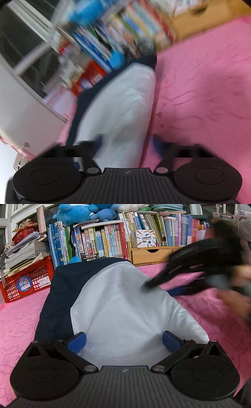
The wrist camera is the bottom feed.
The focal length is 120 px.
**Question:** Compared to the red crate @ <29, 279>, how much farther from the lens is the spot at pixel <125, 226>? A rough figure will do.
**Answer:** 102 mm.

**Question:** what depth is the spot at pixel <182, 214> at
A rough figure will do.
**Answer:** 494 mm.

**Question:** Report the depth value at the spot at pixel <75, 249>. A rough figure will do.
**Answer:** 453 mm.

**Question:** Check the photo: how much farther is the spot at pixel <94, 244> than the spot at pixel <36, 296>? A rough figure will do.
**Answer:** 117 mm.

